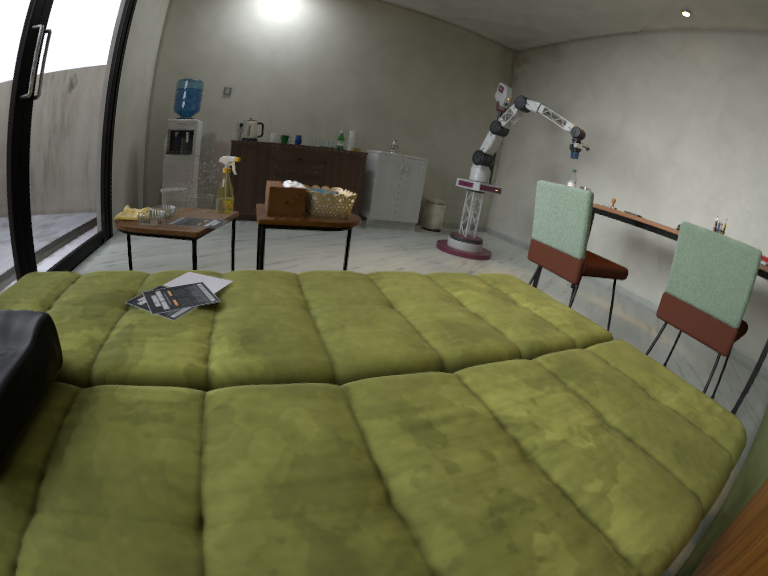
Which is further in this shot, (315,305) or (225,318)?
(315,305)

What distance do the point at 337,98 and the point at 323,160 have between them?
849 mm

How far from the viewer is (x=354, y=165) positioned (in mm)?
3435

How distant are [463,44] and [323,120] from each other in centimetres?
212.4

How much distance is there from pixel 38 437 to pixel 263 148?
324.6 centimetres

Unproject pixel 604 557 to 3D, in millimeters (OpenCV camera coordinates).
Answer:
(253, 309, 258)

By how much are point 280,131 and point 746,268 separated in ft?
12.889

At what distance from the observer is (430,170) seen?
4190 millimetres

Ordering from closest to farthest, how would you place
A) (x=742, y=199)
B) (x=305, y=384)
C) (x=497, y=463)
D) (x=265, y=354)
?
(x=497, y=463)
(x=305, y=384)
(x=265, y=354)
(x=742, y=199)

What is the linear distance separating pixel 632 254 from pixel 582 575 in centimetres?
333.0

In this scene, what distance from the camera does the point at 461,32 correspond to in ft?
11.721

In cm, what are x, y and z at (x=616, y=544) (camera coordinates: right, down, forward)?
(28.5, 31.4, 27.7)

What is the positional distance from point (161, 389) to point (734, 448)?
1075 mm

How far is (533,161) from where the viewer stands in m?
3.892

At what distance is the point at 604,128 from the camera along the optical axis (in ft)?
9.403

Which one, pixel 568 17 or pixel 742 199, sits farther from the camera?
pixel 568 17

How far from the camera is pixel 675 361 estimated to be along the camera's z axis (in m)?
1.604

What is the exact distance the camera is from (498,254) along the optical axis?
3.525m

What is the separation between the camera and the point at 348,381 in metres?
0.593

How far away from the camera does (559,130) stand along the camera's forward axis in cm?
344.5

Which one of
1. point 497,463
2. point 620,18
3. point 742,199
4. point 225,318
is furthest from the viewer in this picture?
point 620,18

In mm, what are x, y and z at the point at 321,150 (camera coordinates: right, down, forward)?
(-621, -1365, 3248)
